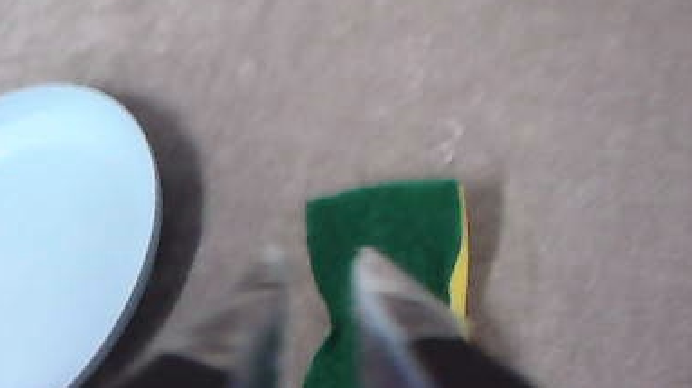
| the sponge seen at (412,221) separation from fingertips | 7.6 in |
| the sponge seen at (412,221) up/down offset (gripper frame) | down 3.2 in |
